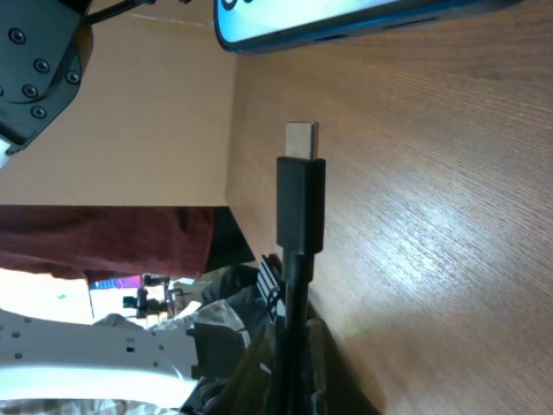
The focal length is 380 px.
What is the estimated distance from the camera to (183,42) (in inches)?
31.07

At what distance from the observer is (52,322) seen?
32.7 centimetres

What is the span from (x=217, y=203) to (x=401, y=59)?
0.69 meters

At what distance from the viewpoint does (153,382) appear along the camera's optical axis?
0.34 metres

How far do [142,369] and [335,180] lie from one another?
27.0cm

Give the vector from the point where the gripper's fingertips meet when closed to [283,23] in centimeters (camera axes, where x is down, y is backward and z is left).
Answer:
(-7.1, 2.1, 0.0)

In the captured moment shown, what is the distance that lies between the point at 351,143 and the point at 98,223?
803 millimetres

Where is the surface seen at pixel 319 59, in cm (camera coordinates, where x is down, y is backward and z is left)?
(-18.0, -45.2, -5.3)

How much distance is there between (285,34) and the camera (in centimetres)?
7.4

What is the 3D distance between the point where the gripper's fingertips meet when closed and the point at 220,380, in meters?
0.31

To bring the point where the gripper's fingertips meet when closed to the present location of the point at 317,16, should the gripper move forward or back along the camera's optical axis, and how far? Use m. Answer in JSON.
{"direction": "back", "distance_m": 0.028}

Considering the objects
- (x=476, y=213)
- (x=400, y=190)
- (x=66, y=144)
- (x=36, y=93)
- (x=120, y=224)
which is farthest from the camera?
(x=120, y=224)

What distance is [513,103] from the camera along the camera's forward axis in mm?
218

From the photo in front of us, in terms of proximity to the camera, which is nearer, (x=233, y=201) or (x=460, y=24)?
(x=460, y=24)

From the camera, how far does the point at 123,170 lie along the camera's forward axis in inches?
33.62

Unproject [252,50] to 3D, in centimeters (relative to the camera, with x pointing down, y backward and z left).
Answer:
(-3.6, -8.5, 0.5)

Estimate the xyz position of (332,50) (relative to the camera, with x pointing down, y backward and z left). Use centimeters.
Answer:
(-17.8, -42.1, -6.4)

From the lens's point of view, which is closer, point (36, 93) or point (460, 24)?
point (36, 93)

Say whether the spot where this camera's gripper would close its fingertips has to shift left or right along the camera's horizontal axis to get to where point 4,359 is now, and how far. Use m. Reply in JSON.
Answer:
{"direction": "left", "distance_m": 0.208}

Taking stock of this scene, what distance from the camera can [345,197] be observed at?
0.40m

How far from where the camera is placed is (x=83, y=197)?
857 mm

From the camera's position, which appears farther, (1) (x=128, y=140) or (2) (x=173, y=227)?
(2) (x=173, y=227)

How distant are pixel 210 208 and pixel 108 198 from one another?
0.26 m

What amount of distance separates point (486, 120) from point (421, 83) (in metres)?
0.07

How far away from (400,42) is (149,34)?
0.63 m

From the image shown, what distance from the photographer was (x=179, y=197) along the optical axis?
913 mm

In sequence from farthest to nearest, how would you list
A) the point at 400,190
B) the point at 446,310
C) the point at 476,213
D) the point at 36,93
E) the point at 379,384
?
1. the point at 379,384
2. the point at 400,190
3. the point at 446,310
4. the point at 476,213
5. the point at 36,93
